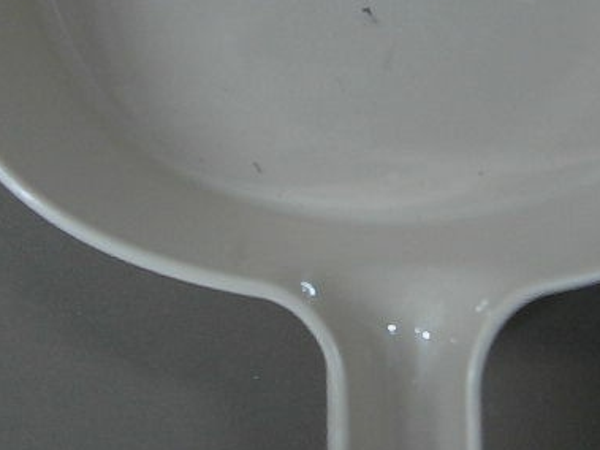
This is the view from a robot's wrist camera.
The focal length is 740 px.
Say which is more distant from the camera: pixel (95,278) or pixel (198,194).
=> Pixel (95,278) sits farther back.
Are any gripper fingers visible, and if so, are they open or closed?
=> No gripper fingers are visible.
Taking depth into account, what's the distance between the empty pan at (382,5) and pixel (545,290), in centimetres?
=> roughly 9.0 cm
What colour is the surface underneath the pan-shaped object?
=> Dark grey
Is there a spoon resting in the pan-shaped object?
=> No
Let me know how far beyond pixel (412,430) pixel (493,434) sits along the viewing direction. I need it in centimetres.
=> Something like 7.3 cm.
